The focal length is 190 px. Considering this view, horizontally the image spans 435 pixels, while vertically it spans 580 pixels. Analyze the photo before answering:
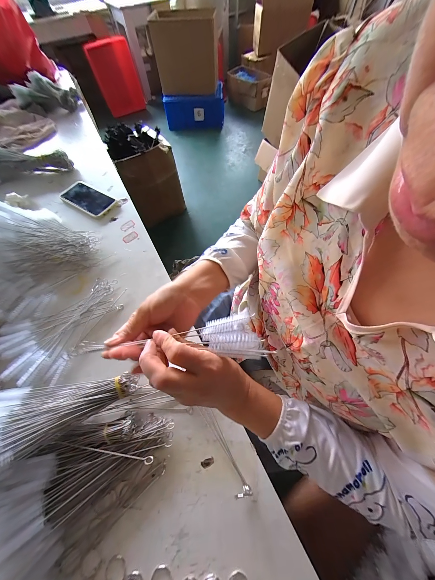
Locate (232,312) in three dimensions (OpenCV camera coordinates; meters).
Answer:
(0.031, 0.048, 0.414)

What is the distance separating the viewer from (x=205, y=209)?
1638mm

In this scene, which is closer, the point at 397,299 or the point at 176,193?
the point at 397,299

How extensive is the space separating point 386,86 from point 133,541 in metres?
0.52

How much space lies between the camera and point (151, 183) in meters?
1.18

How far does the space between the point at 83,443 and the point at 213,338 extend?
0.24 metres

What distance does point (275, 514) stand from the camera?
9.67 inches

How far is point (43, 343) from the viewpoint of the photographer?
34.0 centimetres

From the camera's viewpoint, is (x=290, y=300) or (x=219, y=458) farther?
(x=219, y=458)

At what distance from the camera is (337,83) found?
0.505 feet

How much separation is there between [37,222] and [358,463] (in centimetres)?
69.5

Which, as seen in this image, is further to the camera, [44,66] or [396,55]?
[44,66]

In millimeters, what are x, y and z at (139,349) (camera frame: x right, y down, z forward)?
(-84, 63, 209)

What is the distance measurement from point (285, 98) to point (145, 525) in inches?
69.71

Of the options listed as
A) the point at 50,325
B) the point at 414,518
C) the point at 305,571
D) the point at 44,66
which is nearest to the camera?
the point at 414,518

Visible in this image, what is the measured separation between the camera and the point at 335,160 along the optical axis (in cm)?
17.2

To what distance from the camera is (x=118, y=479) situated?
26.4cm

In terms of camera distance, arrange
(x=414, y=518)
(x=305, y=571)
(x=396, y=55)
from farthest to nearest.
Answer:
(x=305, y=571) → (x=414, y=518) → (x=396, y=55)

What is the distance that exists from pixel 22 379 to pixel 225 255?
0.37 metres

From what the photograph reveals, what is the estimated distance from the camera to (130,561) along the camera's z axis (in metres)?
0.23

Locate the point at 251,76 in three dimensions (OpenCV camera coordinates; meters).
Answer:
(0.346, -2.201, 2.004)

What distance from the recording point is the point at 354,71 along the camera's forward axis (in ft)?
0.48

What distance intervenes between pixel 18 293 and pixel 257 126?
2.48 m
